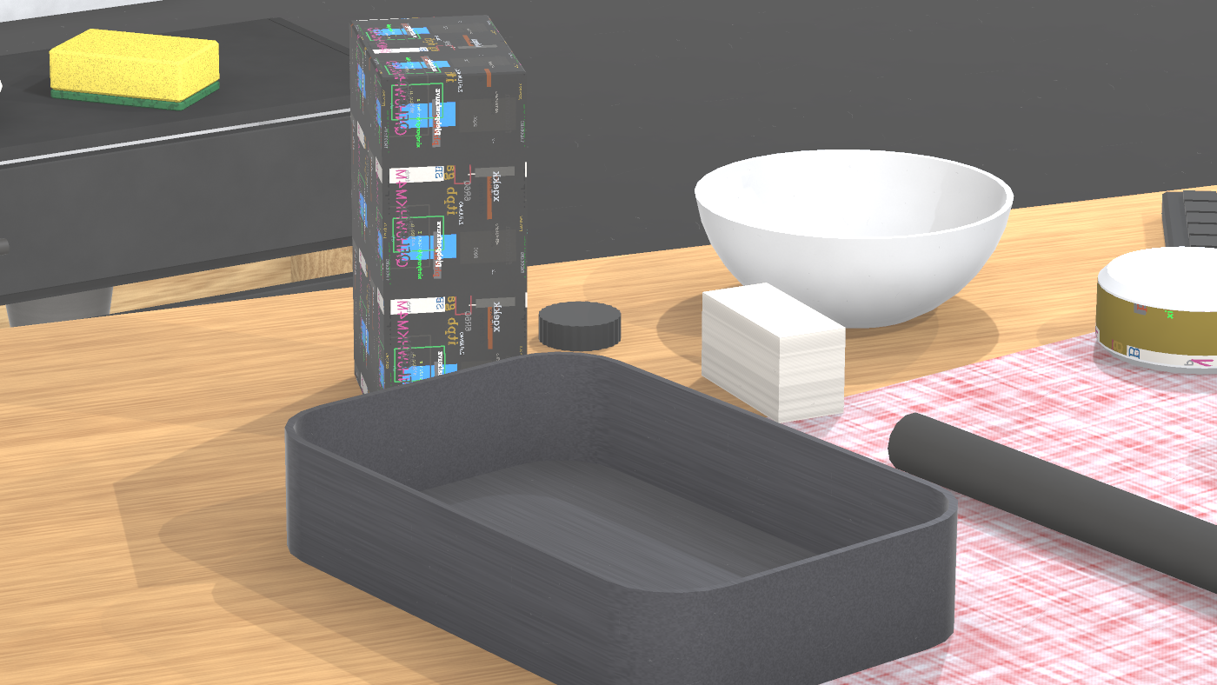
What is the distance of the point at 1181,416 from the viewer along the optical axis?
1899mm

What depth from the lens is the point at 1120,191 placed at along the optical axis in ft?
15.584

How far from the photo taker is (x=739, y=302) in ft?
6.307

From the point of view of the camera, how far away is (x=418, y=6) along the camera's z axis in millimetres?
5514

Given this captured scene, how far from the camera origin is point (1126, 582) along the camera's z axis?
1.714 metres

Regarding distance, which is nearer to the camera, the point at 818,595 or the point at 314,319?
the point at 818,595

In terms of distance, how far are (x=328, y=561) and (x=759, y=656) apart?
0.677 feet

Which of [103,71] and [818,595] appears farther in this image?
[103,71]

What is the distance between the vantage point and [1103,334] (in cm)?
197.5

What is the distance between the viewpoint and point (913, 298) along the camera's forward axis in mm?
1989

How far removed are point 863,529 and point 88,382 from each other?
40.1 cm

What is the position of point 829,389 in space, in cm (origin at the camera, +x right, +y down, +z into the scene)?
(9.4, 2.0, 189.6)

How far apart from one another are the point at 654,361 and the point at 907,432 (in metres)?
0.188

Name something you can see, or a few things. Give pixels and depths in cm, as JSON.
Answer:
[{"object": "box", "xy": [436, 197], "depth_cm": 182.7}, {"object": "block", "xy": [773, 352], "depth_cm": 188.4}]

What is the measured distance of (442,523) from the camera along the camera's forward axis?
5.421 ft

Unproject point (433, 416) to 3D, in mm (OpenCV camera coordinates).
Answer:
(-71, 30, 1794)

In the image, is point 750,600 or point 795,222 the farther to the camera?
point 795,222

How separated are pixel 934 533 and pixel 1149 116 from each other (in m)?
3.455
